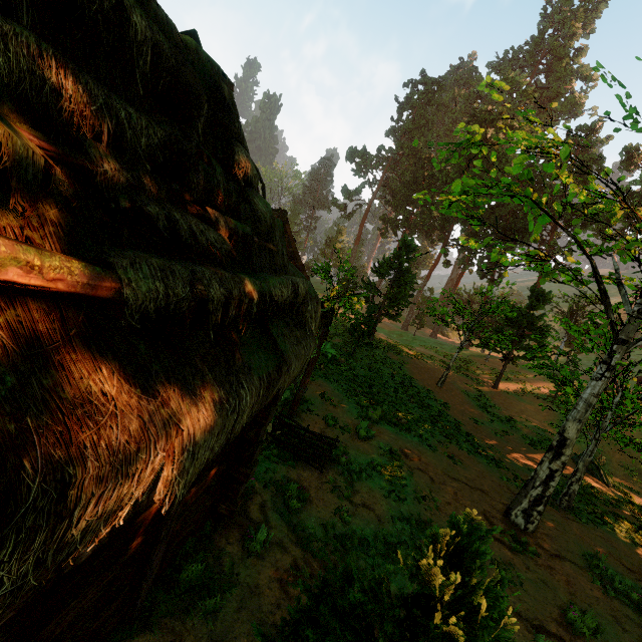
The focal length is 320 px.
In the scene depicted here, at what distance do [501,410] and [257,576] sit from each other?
20984mm

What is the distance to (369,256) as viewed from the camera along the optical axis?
75.7 m

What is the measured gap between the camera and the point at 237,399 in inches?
92.7

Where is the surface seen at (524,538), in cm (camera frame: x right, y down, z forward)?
(556, 594, 878)

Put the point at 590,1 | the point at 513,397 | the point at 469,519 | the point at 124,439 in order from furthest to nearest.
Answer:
the point at 590,1 > the point at 513,397 > the point at 469,519 > the point at 124,439

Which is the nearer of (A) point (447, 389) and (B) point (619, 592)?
(B) point (619, 592)

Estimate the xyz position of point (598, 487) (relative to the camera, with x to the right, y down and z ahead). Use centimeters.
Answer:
(1318, 789, 1526)

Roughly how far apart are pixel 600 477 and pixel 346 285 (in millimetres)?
27773

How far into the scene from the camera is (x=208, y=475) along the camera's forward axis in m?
4.68

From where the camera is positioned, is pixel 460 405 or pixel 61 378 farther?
pixel 460 405

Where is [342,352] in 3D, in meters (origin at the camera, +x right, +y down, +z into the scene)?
(1.37, 2.01, 20.41)

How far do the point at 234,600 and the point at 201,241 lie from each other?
5.24 meters

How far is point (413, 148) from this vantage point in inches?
1799

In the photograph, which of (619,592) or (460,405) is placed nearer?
(619,592)

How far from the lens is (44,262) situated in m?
1.17

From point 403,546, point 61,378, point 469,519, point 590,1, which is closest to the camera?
point 61,378

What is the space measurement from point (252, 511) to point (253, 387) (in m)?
5.04

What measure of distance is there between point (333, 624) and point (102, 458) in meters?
2.07

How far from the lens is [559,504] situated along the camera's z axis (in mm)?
11703

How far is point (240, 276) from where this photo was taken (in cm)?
272

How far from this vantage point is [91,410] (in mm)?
1248

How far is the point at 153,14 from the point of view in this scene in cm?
270

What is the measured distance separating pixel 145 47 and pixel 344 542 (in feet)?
26.9
